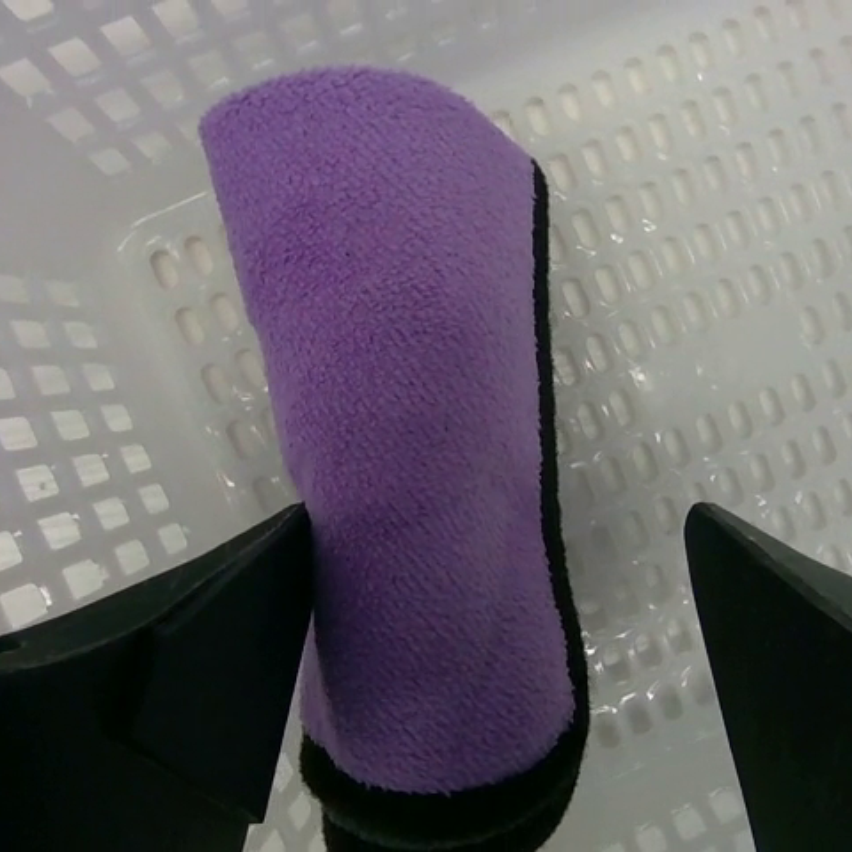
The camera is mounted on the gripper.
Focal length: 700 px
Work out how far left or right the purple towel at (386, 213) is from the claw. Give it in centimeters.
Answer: 2.0 cm to the left.
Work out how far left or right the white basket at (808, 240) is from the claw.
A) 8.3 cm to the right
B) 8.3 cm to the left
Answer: A
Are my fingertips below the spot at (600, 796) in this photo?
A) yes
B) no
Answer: B
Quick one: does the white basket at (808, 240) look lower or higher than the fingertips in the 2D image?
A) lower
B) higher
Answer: B
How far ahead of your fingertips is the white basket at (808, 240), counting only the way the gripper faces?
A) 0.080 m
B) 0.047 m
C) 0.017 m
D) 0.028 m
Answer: A
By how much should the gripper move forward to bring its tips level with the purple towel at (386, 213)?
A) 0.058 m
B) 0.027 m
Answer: B
